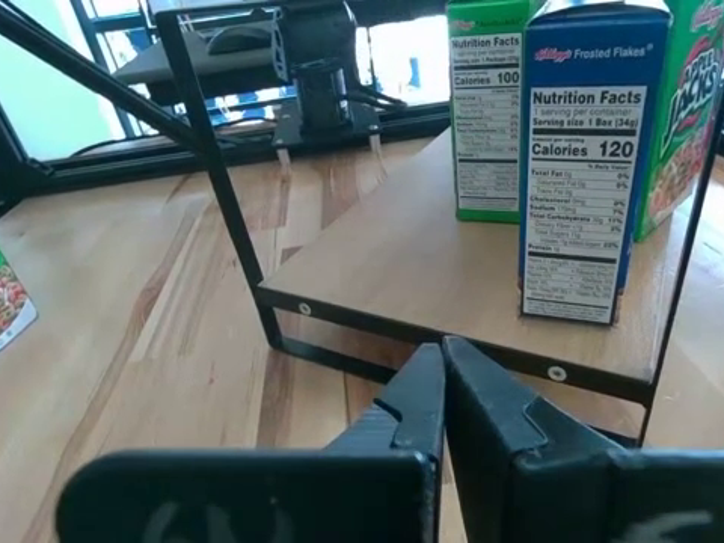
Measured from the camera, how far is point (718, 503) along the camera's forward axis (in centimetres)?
3.4

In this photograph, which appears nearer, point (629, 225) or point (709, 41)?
point (629, 225)

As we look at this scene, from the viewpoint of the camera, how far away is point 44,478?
0.795ft

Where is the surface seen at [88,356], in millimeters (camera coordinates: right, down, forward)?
(-171, 54, 319)

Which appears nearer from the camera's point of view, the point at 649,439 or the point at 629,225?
the point at 629,225

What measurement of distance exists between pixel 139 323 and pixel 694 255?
1.232 ft

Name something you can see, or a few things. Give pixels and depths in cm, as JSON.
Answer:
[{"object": "light-tan shelf", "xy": [433, 279], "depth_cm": 25.3}]

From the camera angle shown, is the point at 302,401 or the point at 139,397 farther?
the point at 139,397

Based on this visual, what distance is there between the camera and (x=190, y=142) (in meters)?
0.57

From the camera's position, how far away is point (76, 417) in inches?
10.81

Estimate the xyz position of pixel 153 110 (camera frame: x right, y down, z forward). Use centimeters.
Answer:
(-22.8, -17.6, 55.2)

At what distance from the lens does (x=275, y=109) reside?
681mm

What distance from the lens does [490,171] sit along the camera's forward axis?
27.7 cm

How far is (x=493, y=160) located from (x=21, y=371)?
314 millimetres

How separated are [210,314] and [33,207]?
358 mm

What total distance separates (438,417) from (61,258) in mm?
467

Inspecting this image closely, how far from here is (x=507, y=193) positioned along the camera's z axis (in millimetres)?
281

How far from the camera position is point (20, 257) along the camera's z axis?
1.499 ft
